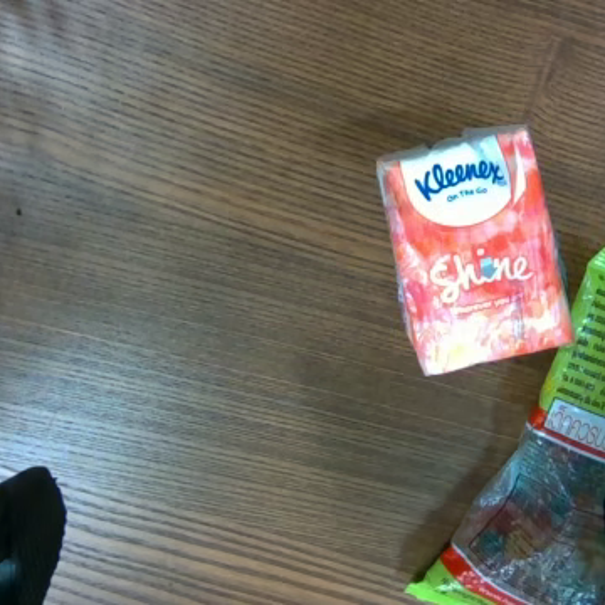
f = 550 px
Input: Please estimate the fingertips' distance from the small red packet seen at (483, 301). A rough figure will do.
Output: 10 cm.
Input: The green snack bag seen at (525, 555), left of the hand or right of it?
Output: Right.
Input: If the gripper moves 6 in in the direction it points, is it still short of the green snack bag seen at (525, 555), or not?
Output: No.
